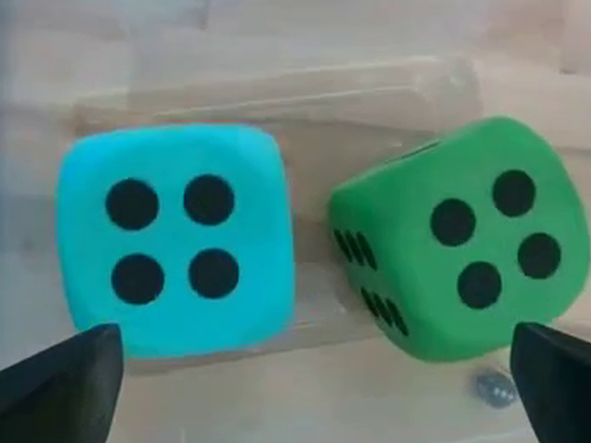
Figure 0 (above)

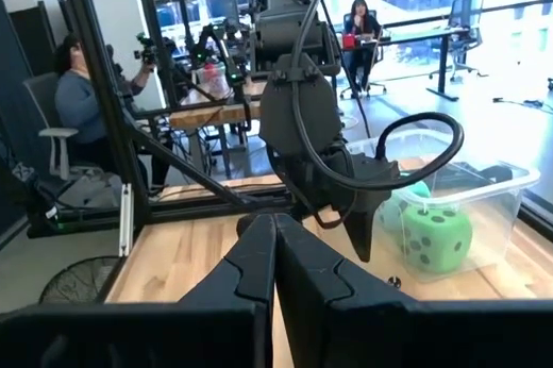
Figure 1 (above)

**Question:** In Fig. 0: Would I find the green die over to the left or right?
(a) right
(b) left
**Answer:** (a) right

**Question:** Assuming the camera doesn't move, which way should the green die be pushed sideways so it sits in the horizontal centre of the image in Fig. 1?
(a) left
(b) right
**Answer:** (a) left

